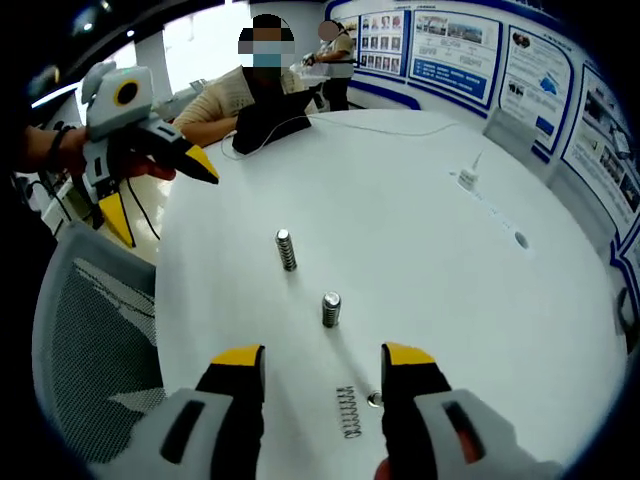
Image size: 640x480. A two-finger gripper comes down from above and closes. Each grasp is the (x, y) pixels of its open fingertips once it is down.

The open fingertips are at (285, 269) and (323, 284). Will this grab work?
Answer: No

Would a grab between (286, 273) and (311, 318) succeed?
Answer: No

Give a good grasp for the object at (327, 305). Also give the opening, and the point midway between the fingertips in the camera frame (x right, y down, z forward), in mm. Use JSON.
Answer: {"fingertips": [[311, 312], [350, 313]], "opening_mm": 35, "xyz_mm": [7, 58, 183]}

